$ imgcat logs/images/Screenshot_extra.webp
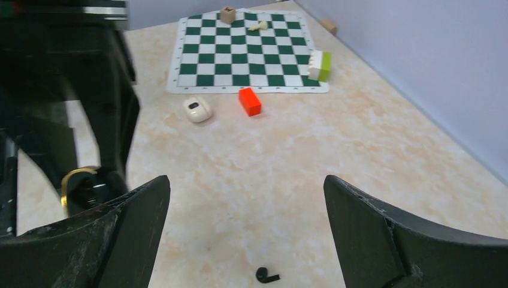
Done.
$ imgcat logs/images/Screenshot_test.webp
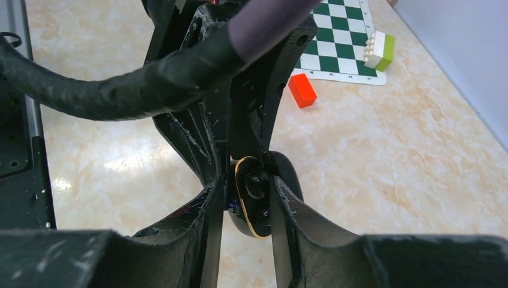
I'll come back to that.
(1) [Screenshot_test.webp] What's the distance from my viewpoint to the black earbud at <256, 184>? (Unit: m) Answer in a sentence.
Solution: The camera sees the black earbud at <256, 184> at a depth of 0.155 metres.
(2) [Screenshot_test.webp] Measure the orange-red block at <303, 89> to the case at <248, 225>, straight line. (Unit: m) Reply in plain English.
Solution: Straight-line distance, the orange-red block at <303, 89> to the case at <248, 225>: 0.309 metres.
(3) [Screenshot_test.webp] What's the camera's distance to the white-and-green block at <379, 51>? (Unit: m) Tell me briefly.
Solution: The depth at the white-and-green block at <379, 51> is 0.470 metres.
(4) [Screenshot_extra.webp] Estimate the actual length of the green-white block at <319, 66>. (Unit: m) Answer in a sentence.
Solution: At its longest, the green-white block at <319, 66> measures roughly 0.068 metres.
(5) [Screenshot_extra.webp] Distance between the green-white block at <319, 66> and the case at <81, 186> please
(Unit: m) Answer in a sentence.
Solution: As the crow flies, the green-white block at <319, 66> to the case at <81, 186> is 0.490 metres.
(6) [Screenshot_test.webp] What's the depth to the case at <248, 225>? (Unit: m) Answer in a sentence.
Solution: The range from the camera to the case at <248, 225> is 0.158 metres.
